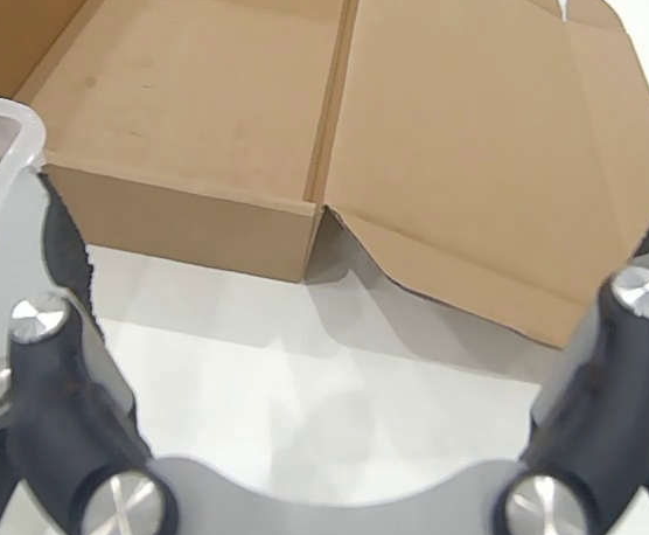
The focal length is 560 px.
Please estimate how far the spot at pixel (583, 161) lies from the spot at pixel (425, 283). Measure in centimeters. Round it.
Around 21 cm.
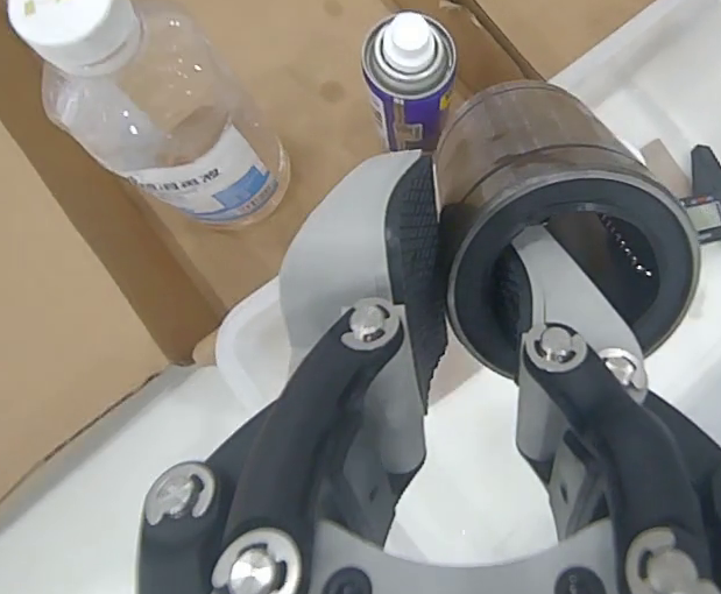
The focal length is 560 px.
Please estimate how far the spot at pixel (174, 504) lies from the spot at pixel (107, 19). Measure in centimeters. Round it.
Around 14 cm.
